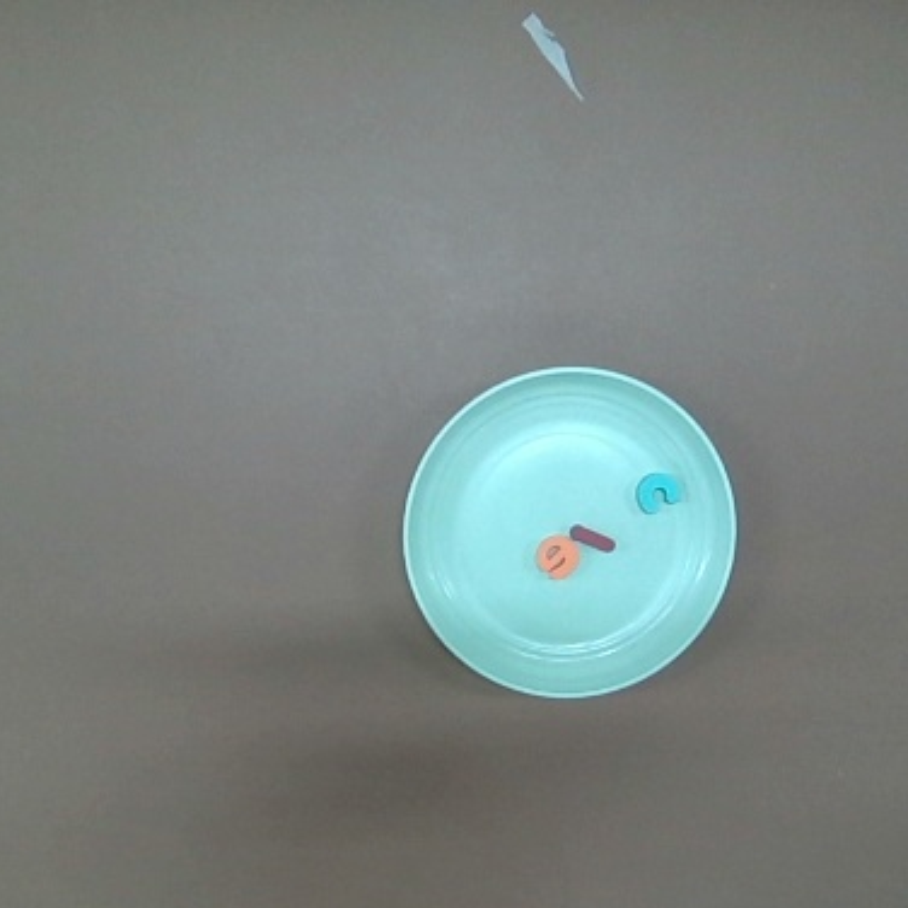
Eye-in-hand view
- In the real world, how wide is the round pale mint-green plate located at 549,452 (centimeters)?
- My estimate is 19.7 centimeters.
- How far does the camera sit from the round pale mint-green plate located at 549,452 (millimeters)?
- Somewhere near 569 millimeters.
